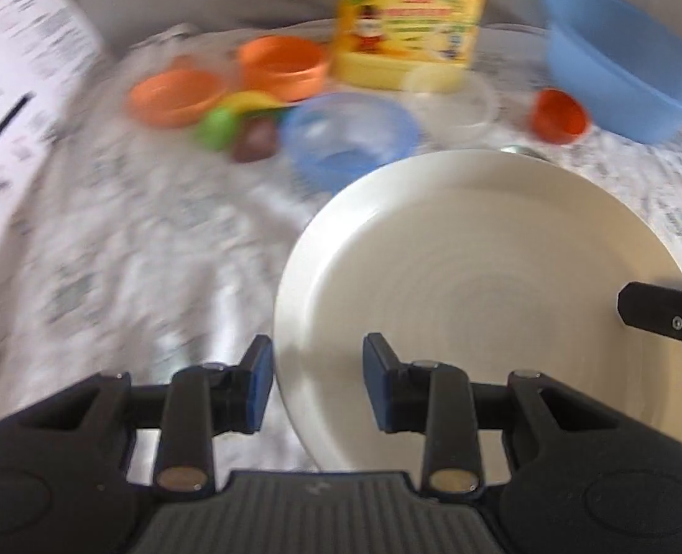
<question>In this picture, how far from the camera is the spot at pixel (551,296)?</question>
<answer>Maybe 18.4 centimeters.</answer>
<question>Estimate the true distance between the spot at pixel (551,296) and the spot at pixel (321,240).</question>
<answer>Somewhere around 10.1 centimeters.</answer>
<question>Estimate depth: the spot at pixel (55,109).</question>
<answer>Estimated at 42.6 centimeters.</answer>
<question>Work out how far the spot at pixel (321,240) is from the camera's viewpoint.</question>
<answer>The camera is 18.3 centimeters from the spot at pixel (321,240).</answer>
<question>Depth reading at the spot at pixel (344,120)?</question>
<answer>Somewhere near 41.1 centimeters.</answer>
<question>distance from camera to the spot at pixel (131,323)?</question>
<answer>28.6 centimeters, roughly.</answer>
